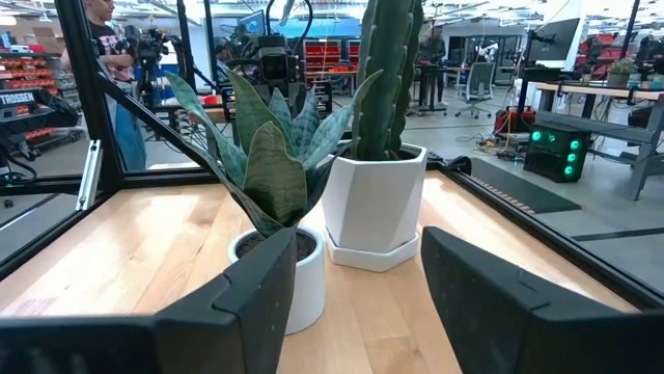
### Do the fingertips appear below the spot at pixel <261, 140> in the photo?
yes

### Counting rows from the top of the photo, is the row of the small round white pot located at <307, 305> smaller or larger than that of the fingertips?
larger

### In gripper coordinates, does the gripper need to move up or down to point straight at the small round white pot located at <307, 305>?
down

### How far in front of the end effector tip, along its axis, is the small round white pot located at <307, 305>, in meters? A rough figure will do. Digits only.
0.16

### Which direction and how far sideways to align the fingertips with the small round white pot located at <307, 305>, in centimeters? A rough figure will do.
left: 3

